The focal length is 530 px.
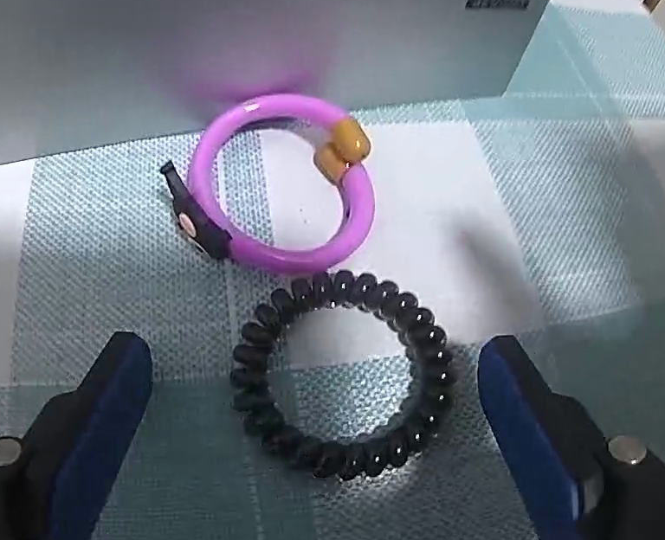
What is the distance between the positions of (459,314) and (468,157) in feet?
0.180

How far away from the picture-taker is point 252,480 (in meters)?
0.113

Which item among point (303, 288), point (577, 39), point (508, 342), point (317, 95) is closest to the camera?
point (508, 342)

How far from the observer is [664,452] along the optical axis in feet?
0.417

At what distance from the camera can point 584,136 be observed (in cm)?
17.7

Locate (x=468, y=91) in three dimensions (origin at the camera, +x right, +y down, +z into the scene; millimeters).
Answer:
(47, -61, 172)

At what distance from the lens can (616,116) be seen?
18.5cm

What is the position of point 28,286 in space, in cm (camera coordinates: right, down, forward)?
(-8.0, 0.6, 12.4)

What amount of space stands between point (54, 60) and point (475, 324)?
12.8 centimetres

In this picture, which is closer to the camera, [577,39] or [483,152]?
[483,152]

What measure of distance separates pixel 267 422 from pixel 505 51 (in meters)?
0.133

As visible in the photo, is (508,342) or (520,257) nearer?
(508,342)

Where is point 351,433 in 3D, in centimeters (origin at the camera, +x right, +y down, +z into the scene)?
(0.5, 3.8, 12.2)

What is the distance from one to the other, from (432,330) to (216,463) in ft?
0.198

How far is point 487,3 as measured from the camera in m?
0.136

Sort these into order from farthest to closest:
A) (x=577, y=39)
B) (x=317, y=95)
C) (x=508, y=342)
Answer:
(x=577, y=39), (x=317, y=95), (x=508, y=342)

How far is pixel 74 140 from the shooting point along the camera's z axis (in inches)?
5.53

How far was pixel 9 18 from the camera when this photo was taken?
0.319 ft

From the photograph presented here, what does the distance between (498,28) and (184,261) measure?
0.379 feet

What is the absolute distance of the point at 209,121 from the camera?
5.97 inches

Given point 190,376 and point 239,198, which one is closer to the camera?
point 190,376

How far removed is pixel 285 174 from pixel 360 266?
0.035m

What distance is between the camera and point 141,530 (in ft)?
0.341
